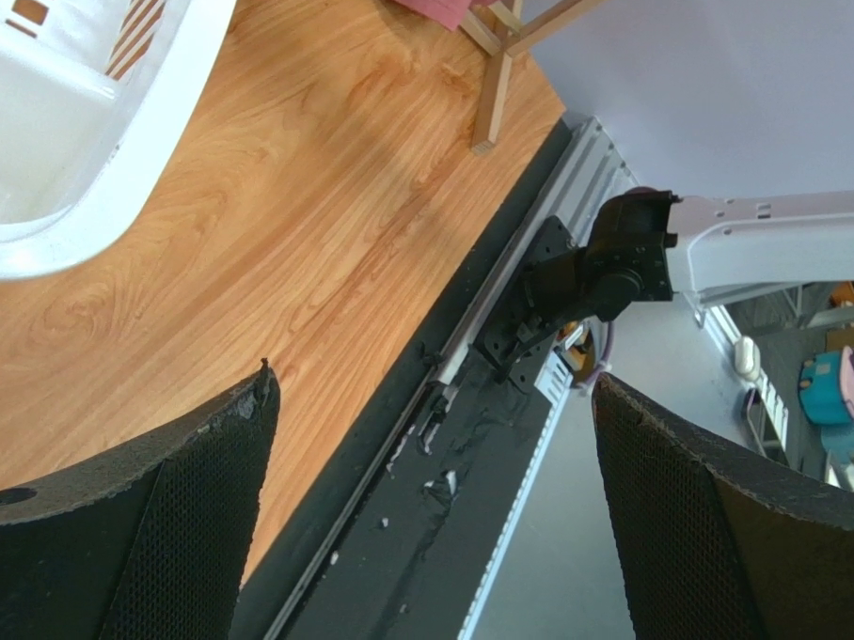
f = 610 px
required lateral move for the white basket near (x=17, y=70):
left
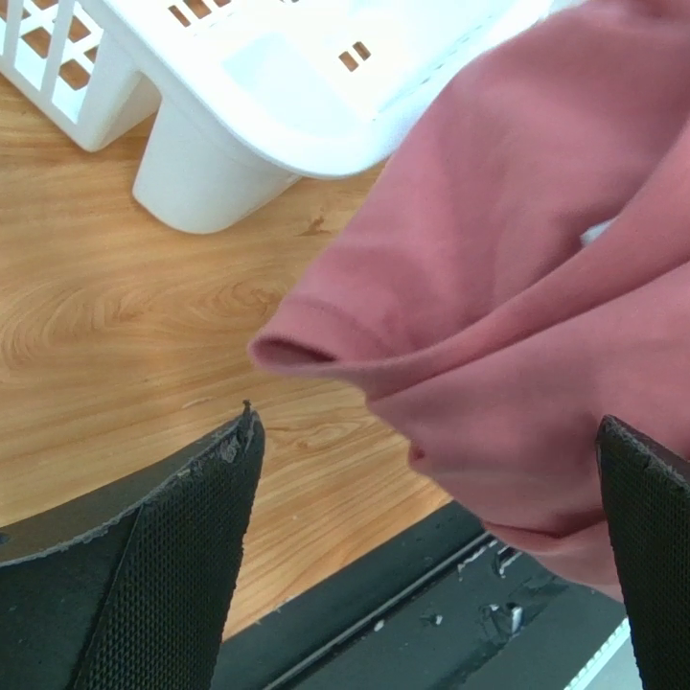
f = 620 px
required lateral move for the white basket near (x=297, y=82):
left
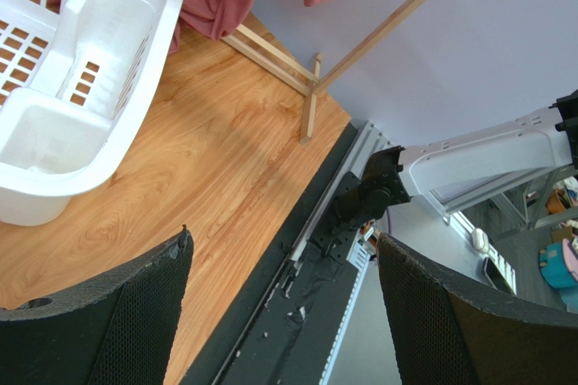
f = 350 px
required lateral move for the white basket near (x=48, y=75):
left
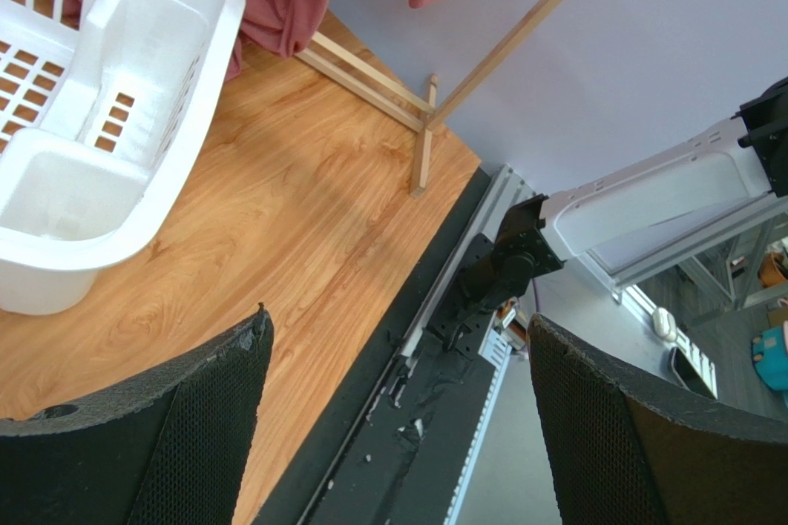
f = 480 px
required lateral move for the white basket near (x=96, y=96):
left
